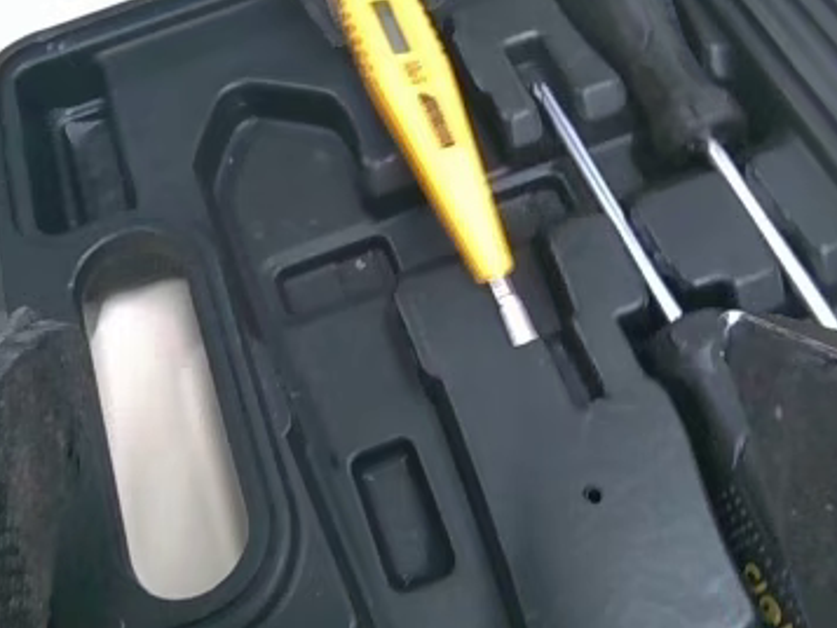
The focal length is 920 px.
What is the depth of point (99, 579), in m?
0.17
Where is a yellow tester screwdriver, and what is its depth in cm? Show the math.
Pixel: (376, 3)
Opposite edges: (393, 133), (463, 101)
Apparent size = √((463 - 393)² + (133 - 101)²) = 77 px
True size ≈ 1.8 cm
Depth = focal length · true size / apparent size = 920 · 1.8 / 77 = 21.5 cm
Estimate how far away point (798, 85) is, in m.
0.21
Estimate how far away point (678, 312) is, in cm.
19.4
